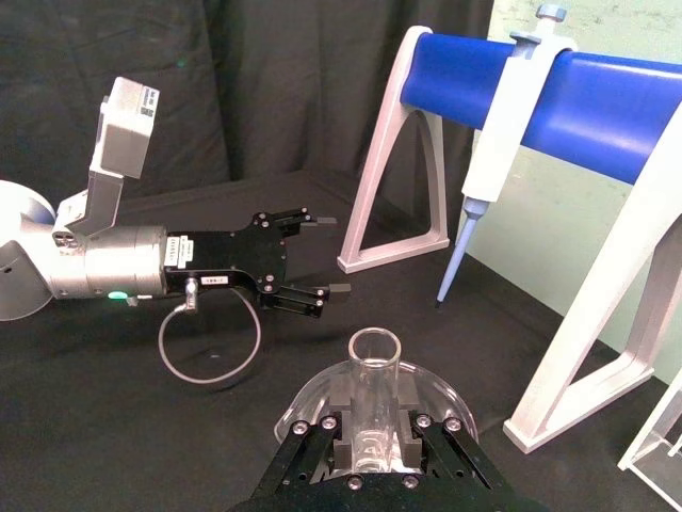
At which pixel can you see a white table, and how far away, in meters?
not found

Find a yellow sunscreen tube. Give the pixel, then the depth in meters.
yellow sunscreen tube not visible

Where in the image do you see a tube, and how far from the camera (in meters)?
<373, 389>, 0.140 metres

